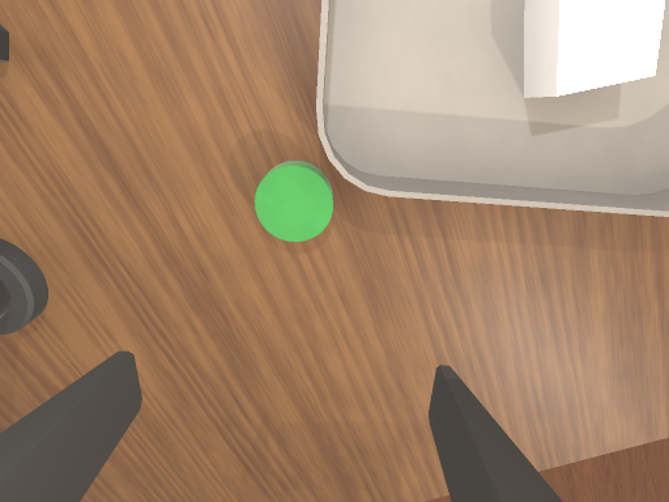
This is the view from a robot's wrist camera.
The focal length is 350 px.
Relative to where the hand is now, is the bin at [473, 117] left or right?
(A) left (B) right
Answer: B
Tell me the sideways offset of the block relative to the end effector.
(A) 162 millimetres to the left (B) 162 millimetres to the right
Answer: B
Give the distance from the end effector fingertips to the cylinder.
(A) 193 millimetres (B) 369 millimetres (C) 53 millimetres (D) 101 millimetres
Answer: A
